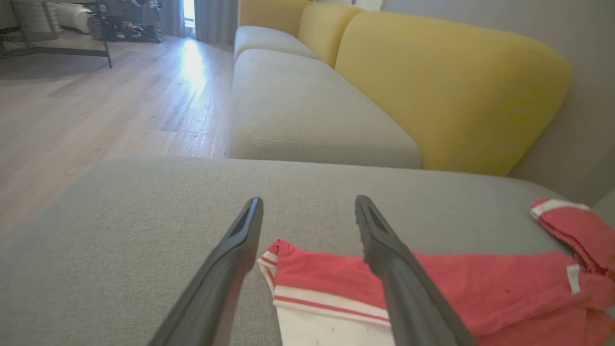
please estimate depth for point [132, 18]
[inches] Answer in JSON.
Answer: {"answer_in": 91.6}
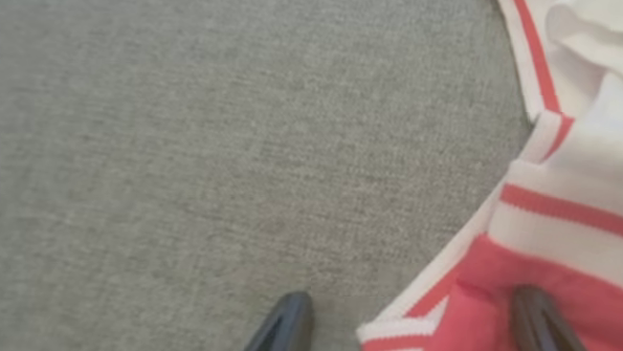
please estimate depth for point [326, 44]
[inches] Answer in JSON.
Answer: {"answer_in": 5.5}
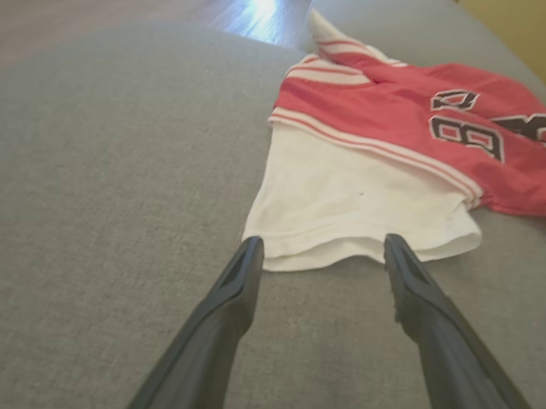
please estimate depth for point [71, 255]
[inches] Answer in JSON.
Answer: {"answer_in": 6.1}
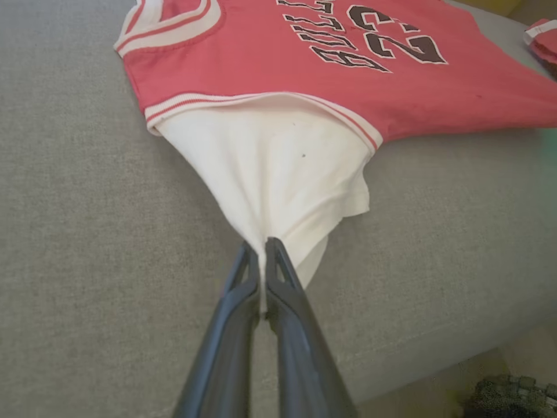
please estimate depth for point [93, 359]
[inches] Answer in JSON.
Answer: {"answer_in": 4.7}
